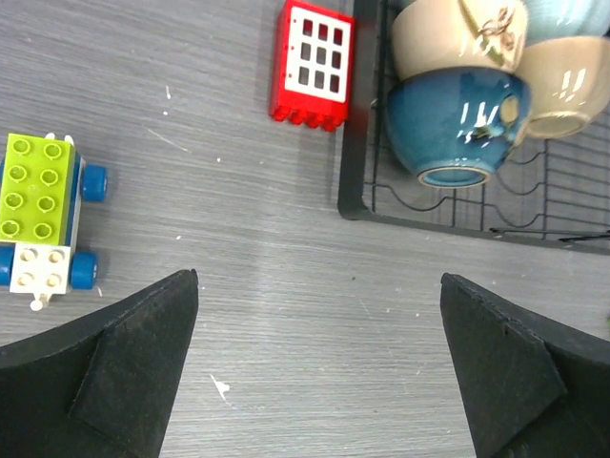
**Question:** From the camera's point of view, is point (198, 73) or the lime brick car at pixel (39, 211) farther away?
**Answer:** point (198, 73)

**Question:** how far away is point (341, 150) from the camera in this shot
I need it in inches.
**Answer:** 15.4in

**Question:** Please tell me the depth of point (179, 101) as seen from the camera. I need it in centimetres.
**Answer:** 34.6cm

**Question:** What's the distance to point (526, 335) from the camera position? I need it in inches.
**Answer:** 3.4in

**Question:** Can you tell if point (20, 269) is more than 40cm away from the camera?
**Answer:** nope

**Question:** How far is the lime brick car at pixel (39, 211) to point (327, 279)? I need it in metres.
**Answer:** 0.226m

